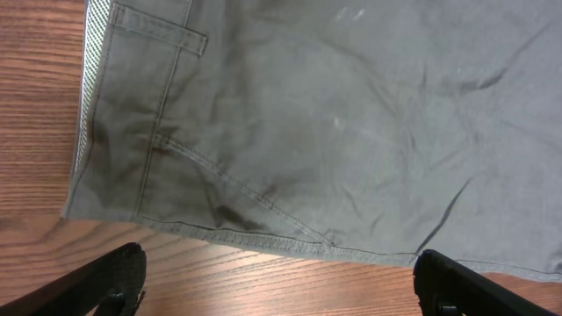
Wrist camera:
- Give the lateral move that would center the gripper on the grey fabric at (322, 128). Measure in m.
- right by 0.030 metres
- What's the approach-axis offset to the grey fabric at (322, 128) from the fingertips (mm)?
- 127 millimetres
